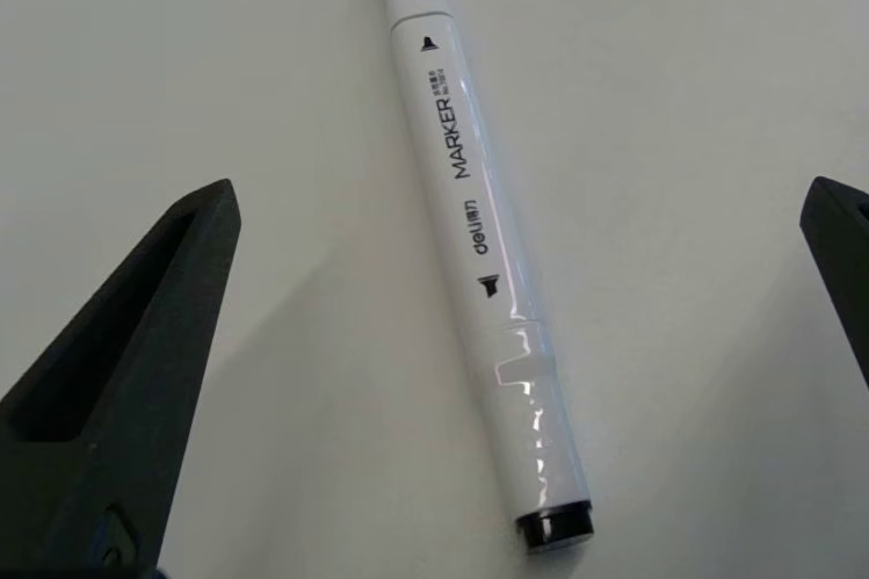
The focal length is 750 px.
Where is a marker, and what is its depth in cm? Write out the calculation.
Location: (495, 309)
Edge pixels: (437, 246), (514, 224)
Apparent span = √((514 - 437)² + (246 - 224)²) = 80 px
Real span ≈ 1.6 cm
Distance from the camera = focal length · real span / apparent span = 750 · 1.6 / 80 = 15.0 cm
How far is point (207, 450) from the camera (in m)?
0.143
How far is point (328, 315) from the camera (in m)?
0.155
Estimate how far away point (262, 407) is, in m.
0.146
